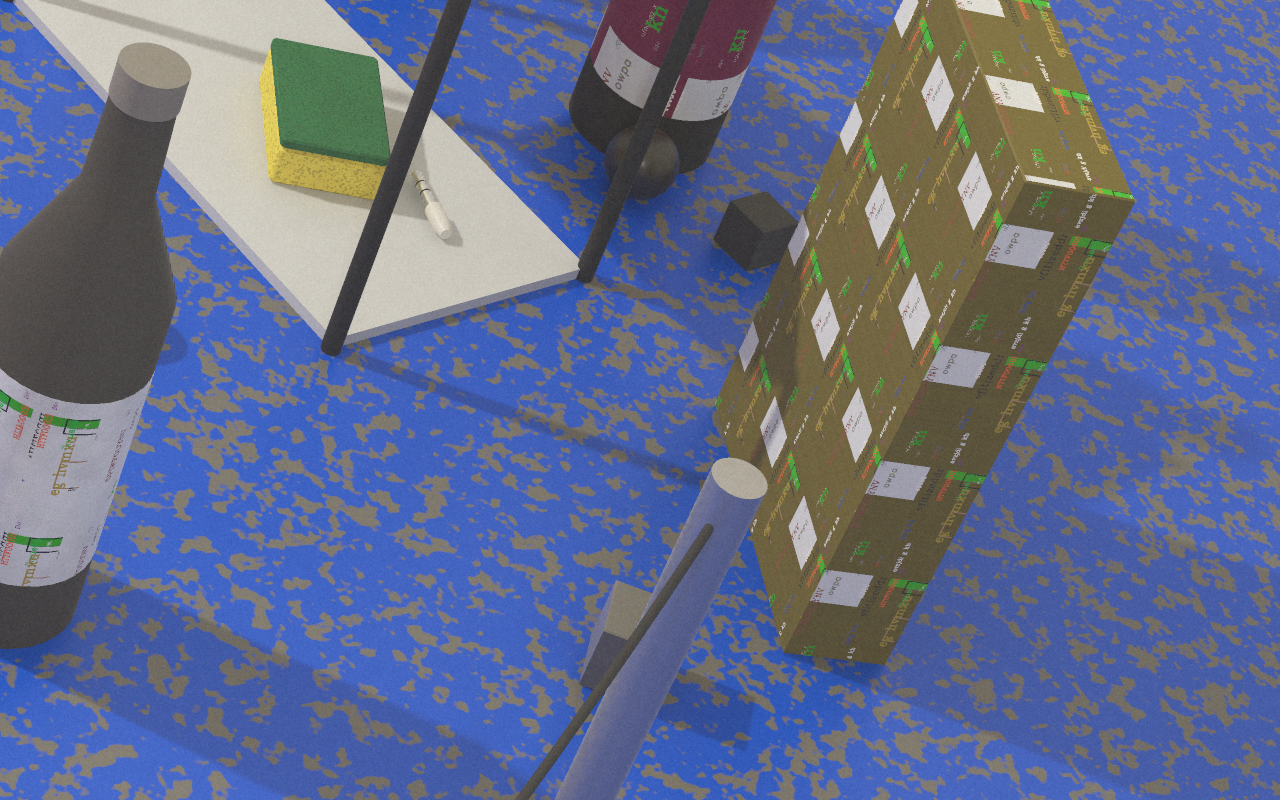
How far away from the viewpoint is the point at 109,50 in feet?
6.216

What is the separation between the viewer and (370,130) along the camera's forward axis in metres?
1.867

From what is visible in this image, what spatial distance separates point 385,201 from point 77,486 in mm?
286

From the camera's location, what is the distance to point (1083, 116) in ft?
5.224

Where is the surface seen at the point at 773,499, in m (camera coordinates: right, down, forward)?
(0.068, 0.051, 1.756)

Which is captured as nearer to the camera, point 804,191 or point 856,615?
point 856,615

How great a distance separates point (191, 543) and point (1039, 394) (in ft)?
1.806

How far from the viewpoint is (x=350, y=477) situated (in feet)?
5.602

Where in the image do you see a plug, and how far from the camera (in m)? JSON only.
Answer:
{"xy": [432, 207], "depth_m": 1.870}

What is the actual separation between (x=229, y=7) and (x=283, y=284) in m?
0.241

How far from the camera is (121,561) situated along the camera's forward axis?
160.9cm

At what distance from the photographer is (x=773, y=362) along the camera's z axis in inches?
70.11

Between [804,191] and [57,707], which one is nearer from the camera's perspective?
[57,707]

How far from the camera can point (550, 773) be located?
1600mm

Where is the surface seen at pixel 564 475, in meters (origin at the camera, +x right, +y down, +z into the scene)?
(-0.039, 0.039, 1.764)

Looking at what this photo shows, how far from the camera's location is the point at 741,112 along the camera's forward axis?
2.075 metres

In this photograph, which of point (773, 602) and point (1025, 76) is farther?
point (773, 602)

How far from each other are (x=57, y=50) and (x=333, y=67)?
0.494 feet

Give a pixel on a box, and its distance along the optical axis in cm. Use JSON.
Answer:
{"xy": [917, 312], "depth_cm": 162.2}
